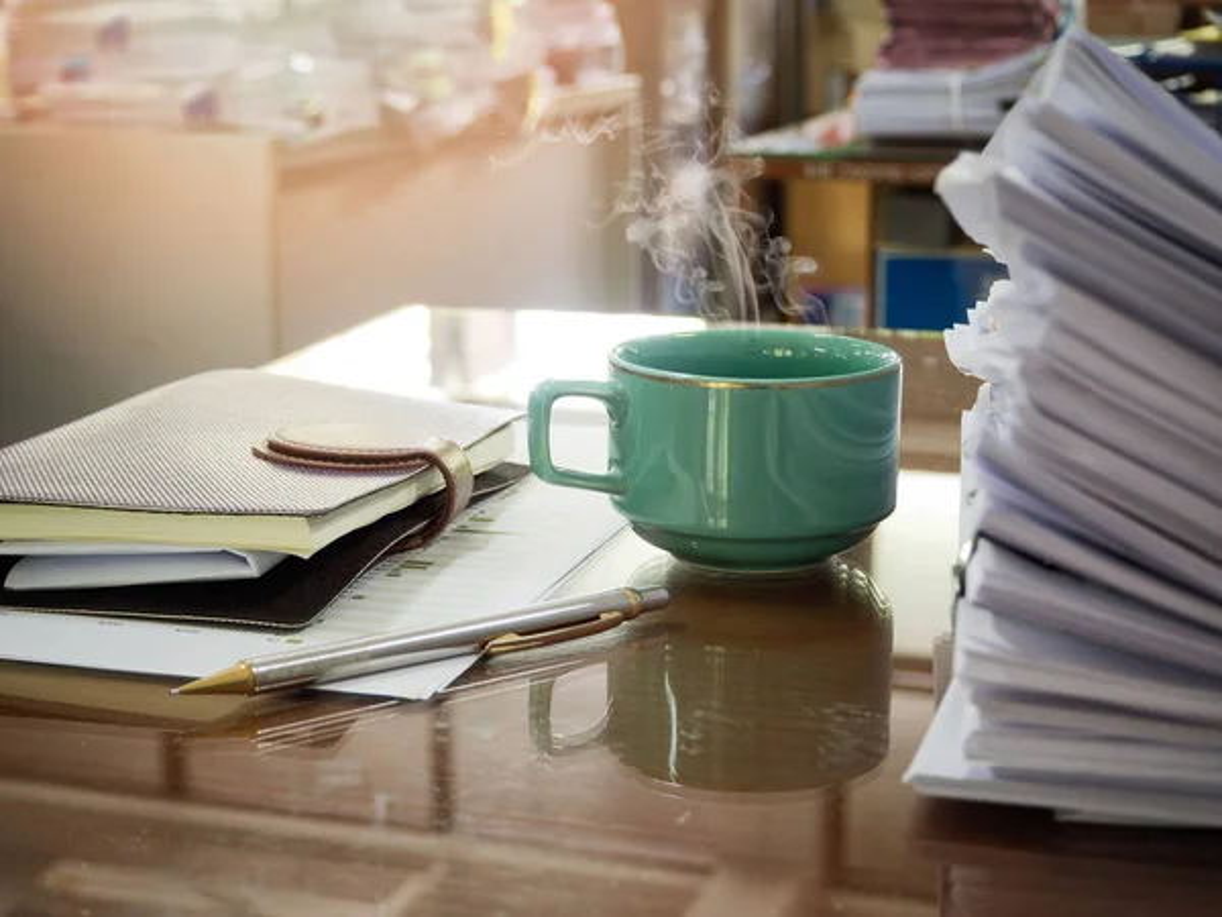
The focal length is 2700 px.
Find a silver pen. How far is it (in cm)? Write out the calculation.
Location: (430, 644)
Opposite edges: (174, 689), (667, 600)
Span in pixels = √((667 − 174)² + (689 − 600)²) = 501 px
Real span ≈ 13.4 cm
Depth = focal length × real span / span in pixels = 2700 × 13.4 / 501 = 72.2 cm
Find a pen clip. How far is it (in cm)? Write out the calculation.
Location: (554, 634)
Opposite edges: (485, 651), (626, 618)
Span in pixels = √((626 − 485)² + (651 − 618)²) = 145 px
Real span ≈ 4.0 cm
Depth = focal length × real span / span in pixels = 2700 × 4.0 / 145 = 74.5 cm
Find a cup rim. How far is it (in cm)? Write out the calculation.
Location: (754, 384)
Opposite edges: (609, 359), (901, 365)
Span in pixels = √((901 − 609)² + (365 − 359)²) = 292 px
Real span ≈ 8.7 cm
Depth = focal length × real span / span in pixels = 2700 × 8.7 / 292 = 80.4 cm
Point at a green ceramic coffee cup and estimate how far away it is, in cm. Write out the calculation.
Location: (744, 441)
Opposite edges: (532, 437), (899, 449)
Span in pixels = √((899 − 532)² + (449 − 437)²) = 367 px
Real span ≈ 10.5 cm
Depth = focal length × real span / span in pixels = 2700 × 10.5 / 367 = 77.2 cm
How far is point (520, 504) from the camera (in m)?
0.869
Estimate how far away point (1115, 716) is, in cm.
62.6
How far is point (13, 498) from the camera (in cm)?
76.0
